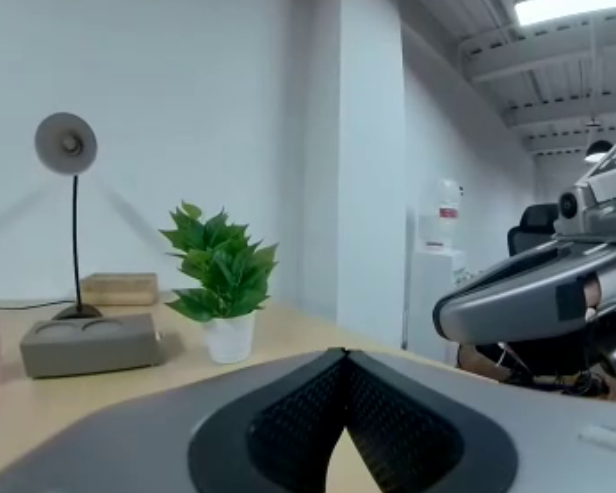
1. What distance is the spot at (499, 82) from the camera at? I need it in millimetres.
2618
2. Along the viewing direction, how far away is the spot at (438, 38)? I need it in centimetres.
182.7
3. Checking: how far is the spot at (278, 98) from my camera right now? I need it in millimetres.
1135
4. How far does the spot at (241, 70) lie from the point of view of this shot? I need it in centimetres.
101.1
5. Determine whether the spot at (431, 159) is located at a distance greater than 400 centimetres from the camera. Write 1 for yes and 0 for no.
0
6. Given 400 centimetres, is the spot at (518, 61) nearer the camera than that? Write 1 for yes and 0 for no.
1
